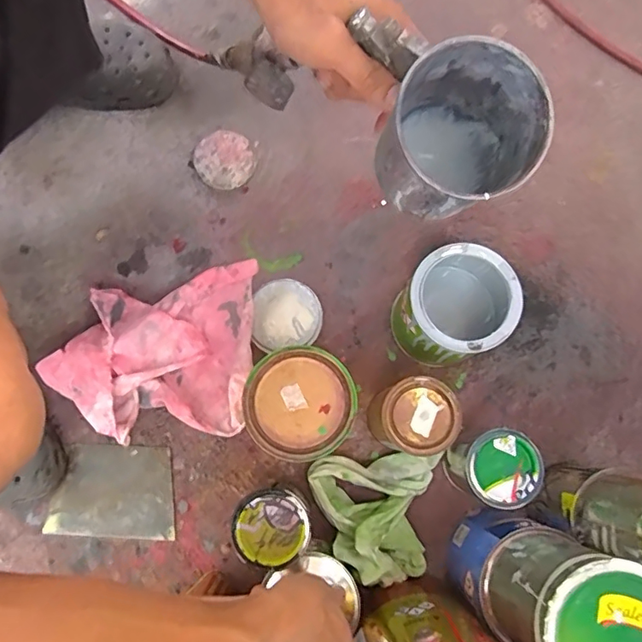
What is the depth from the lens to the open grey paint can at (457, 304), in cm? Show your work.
Edge pixels: (391, 306), (523, 305)
True span across the line of sight ≈ 14.5 cm
Apparent span = sqrt((523 - 391)^2 + (306 - 305)^2) = 132 px
Focal length ≈ 520 px
Depth = focal length * true span / apparent span = 520 * 14.5 / 132 = 57.1 cm
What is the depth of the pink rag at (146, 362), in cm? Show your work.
Edge pixels: (36, 365), (252, 365)
True span across the line of sight ≈ 24.7 cm
Apparent span = 252 - 36 = 216 px
Depth = focal length * true span / apparent span = 520 * 24.7 / 216 = 59.5 cm
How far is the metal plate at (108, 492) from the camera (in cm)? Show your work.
Edge pixels: (49, 500), (174, 500)
True span across the line of sight ≈ 14.2 cm
Apparent span = 174 - 49 = 125 px
Depth = focal length * true span / apparent span = 520 * 14.2 / 125 = 59.1 cm
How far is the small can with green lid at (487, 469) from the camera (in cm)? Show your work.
Edge pixels: (443, 467), (544, 467)
True span across the line of sight ≈ 10.7 cm
Apparent span = 544 - 443 = 101 px
Depth = focal length * true span / apparent span = 520 * 10.7 / 101 = 55.1 cm
